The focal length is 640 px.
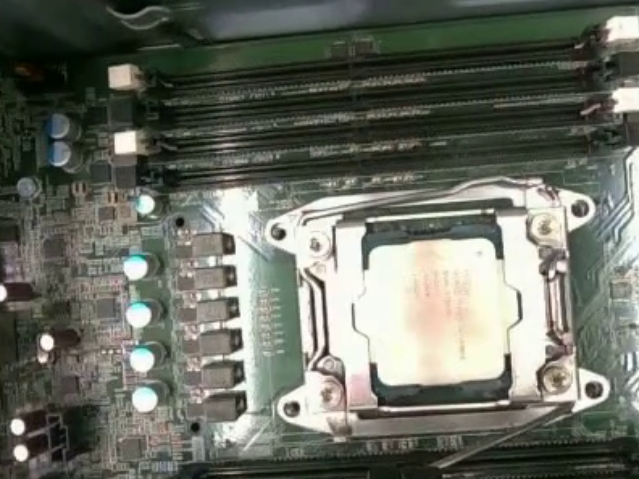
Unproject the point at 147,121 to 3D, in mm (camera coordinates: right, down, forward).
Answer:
(-53, -36, 201)

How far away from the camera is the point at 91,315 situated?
0.213 metres

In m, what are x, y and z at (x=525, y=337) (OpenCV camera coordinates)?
(0.062, 0.030, 0.188)

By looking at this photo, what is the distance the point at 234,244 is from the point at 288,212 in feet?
0.066

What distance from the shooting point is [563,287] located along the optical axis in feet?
0.621

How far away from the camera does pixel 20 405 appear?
21.5 cm

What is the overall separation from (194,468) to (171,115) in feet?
0.366

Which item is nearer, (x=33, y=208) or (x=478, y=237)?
(x=478, y=237)

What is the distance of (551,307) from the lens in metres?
0.189

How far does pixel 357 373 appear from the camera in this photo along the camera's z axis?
0.195m

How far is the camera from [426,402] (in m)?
0.195

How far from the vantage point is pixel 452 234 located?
19.3 cm

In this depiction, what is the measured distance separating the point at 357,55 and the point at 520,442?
0.431 ft

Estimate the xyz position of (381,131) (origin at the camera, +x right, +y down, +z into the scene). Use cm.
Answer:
(2.0, -3.4, 20.1)

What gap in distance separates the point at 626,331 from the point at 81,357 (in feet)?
0.572

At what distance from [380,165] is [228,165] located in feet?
0.159

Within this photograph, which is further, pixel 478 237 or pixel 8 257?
pixel 8 257

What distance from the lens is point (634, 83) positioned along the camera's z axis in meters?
0.180

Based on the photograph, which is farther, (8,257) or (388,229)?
(8,257)

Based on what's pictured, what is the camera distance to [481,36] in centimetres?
19.8

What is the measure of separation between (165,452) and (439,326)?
9.8 cm
